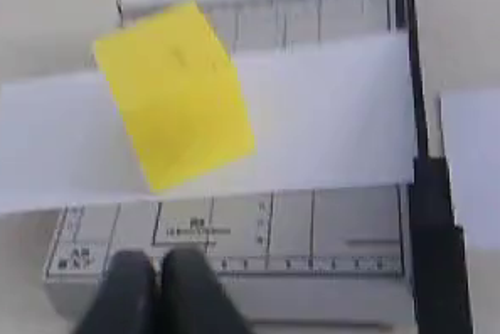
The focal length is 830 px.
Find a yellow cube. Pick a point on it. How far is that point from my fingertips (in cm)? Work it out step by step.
Where the fingertips would meet: pixel (156, 307), depth ≈ 12.0 cm
Yellow cube: pixel (169, 70), depth ≈ 40.0 cm
Forward = object depth − fingertip depth = 40.0 − 12.0 = 28.0 cm
Right of the fingertips ≈ 0.5 cm
Down from the fingertips ≈ -4.0 cm
Distance = √(forward² + right² + down²) = √(28.0² + 0.5² + (-4.0)²) = 28.3 cm
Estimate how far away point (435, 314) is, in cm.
30.1
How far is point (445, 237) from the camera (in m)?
0.32
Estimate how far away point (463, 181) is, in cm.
42.7
